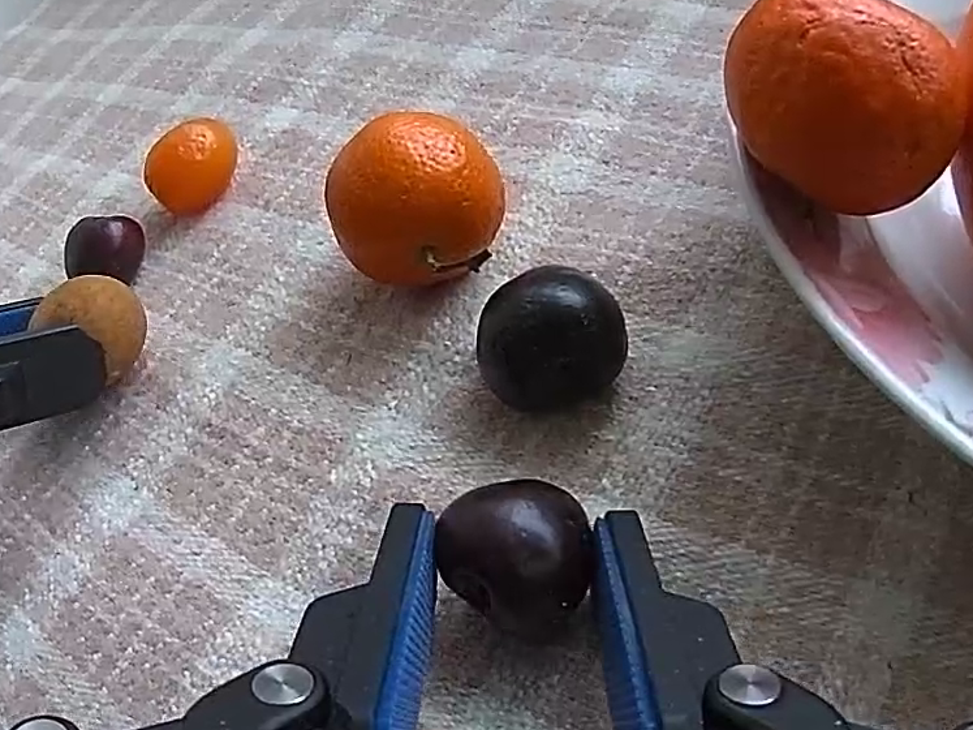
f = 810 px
Trimming the image from the bottom edge upward, which of the dark plum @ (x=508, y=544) or the tiny orange fruit @ (x=414, y=197) stays visible longer?
the tiny orange fruit
Working up from the photo's lower edge, would the tiny orange fruit @ (x=414, y=197) be met sooner than the dark plum?
no
